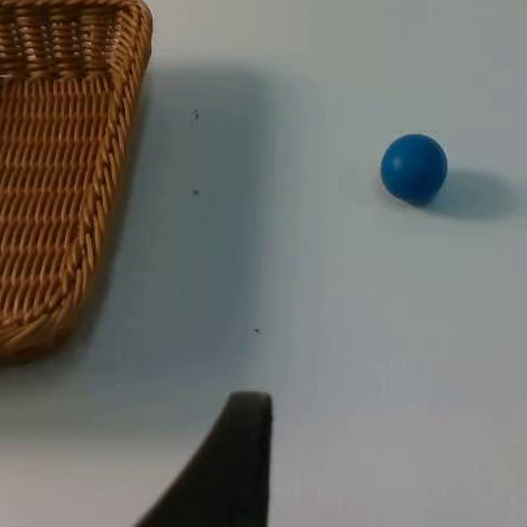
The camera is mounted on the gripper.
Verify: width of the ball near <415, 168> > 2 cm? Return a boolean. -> true
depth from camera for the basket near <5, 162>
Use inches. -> Around 20.8 in.
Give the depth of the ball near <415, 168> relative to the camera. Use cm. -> Roughly 48.5 cm.
